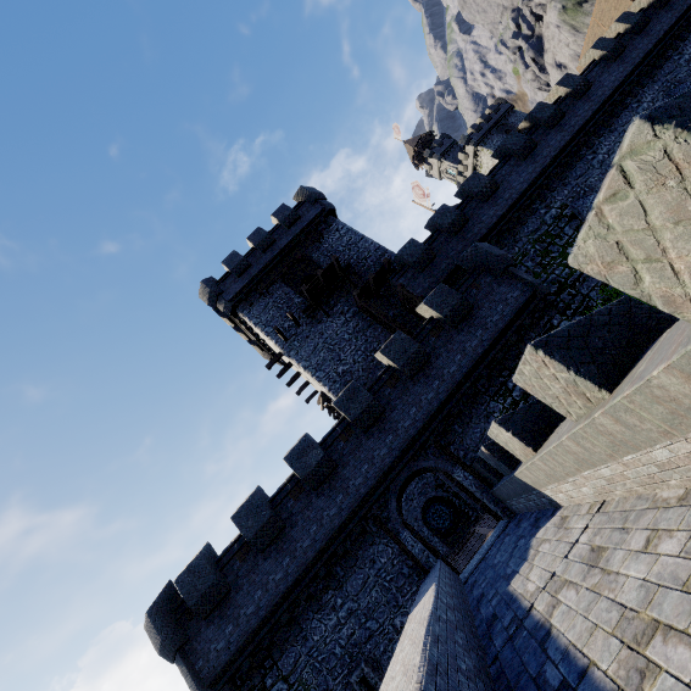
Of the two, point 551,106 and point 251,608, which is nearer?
point 251,608

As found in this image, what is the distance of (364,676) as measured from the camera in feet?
43.6

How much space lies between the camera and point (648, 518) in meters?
4.41

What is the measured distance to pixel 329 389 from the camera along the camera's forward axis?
22937 millimetres

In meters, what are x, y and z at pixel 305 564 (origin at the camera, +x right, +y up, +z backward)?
(-1.50, -8.13, -14.76)

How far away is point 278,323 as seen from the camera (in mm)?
25525

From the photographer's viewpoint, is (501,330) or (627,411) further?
(501,330)

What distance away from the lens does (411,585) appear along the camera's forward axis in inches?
559

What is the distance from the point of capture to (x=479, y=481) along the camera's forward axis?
48.7 ft

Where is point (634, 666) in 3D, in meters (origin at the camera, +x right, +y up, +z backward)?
(2.16, -2.39, -3.00)

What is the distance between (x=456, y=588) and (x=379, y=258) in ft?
63.7

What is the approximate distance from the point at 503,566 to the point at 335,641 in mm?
7911

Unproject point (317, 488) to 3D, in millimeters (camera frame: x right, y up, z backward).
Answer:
(-1112, -5604, -15592)

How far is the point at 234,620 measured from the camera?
14581 mm

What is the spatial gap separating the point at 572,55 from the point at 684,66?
2512 inches

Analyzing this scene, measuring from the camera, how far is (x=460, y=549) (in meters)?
25.4

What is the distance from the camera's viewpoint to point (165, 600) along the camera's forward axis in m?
15.4

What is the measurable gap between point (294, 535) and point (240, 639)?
3.80 m

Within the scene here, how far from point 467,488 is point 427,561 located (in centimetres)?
313

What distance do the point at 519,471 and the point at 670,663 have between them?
627 cm

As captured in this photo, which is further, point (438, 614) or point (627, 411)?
point (438, 614)

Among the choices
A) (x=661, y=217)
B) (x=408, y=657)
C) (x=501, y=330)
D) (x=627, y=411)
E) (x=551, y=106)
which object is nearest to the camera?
(x=661, y=217)

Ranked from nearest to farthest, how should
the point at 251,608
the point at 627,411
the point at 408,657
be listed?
the point at 627,411, the point at 408,657, the point at 251,608
